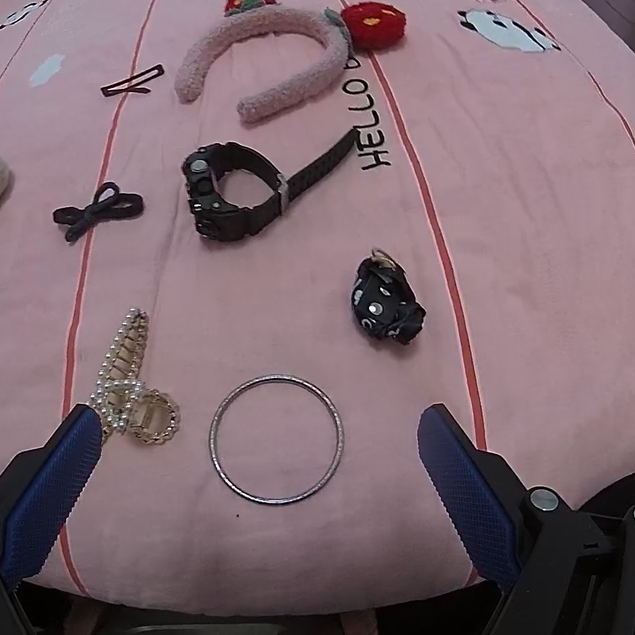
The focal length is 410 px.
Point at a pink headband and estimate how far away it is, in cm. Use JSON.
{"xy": [264, 56], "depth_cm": 34.2}
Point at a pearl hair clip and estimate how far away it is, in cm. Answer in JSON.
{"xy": [131, 386], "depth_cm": 21.6}
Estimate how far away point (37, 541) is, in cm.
6.9
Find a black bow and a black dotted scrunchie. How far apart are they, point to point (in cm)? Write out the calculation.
Black bow: pixel (97, 212), depth ≈ 28.7 cm
Black dotted scrunchie: pixel (384, 306), depth ≈ 21.3 cm
Offset in the image plane ≈ 20.2 cm
Depth offset = 28.7 - 21.3 = 7.4 cm
Total distance = sqrt(offset in the image plane^2 + depth offset^2) = sqrt(20.2^2 + 7.4^2) = 21.5 cm
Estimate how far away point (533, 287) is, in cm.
21.9
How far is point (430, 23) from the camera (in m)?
0.33
